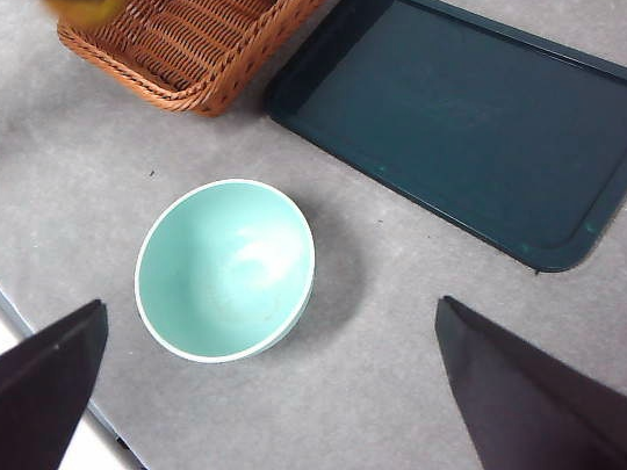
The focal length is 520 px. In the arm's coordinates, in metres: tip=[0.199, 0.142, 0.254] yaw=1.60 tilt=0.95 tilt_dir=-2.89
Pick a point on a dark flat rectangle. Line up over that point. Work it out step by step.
Dark flat rectangle: at (460, 110)
Spot straight below the gripper: (383, 434)
Gap right in the image: about 0.080 m
Gap up in the image: about 0.219 m
Image right, in the arm's axes = (cos(yaw), sin(yaw)) = (cos(1.60), sin(1.60)) = (-0.029, 1.000)
Image up, in the arm's axes = (-sin(yaw), cos(yaw)) = (-1.000, -0.029)
Move = gap right * image right + gap up * image up = 0.080 * (-0.029, 1.000) + 0.219 * (-1.000, -0.029) = (-0.221, 0.074) m
Goal = tip + move = (0.199, 0.142) + (-0.221, 0.074) = (-0.022, 0.216) m
Length of the move = sqrt((-0.221)^2 + 0.074^2) = 0.233 m
Lined up to begin with (within 0.02 m)? 0.233 >= 0.02, so no
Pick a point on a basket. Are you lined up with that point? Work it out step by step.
Basket: at (203, 17)
Spot straight below the gripper: (383, 434)
Gap right in the image: about -0.129 m
Gap up in the image: about 0.364 m
Image right, in the arm's axes = (cos(yaw), sin(yaw)) = (cos(1.60), sin(1.60)) = (-0.029, 1.000)
Image up, in the arm's axes = (-sin(yaw), cos(yaw)) = (-1.000, -0.029)
Move = gap right * image right + gap up * image up = -0.129 * (-0.029, 1.000) + 0.364 * (-1.000, -0.029) = (-0.360, -0.140) m
Goal = tip + move = (0.199, 0.142) + (-0.360, -0.140) = (-0.161, 0.002) m
Length of the move = sqrt((-0.360)^2 + (-0.140)^2) = 0.386 m
Lined up (within 0.02 m)? 0.386 >= 0.02, so no
